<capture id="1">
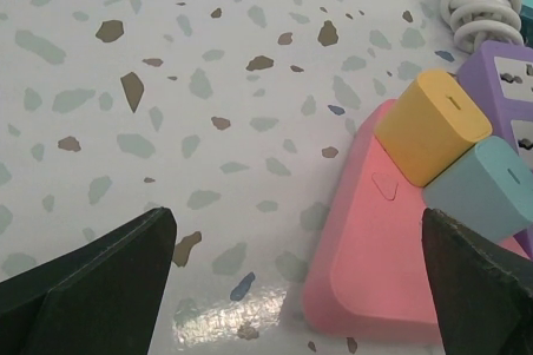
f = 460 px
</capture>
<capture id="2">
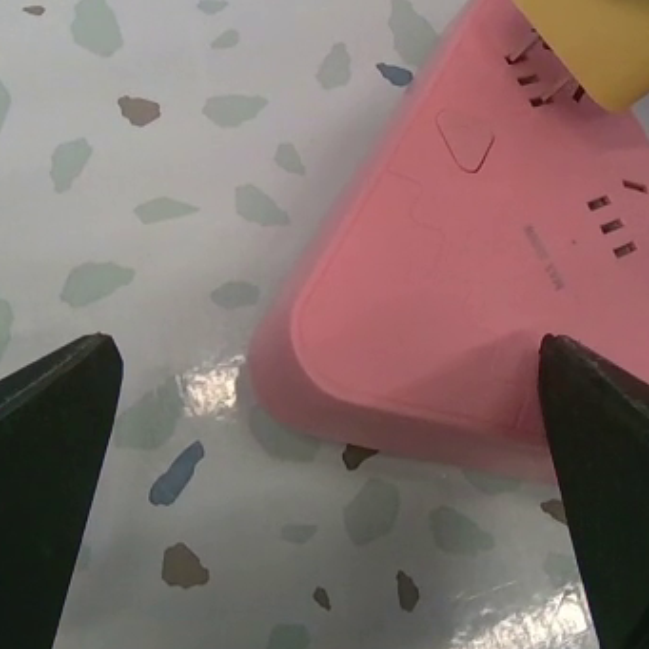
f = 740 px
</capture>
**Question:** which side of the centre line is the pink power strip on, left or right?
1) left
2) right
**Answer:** 2)

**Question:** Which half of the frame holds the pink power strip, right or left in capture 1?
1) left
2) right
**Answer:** 2)

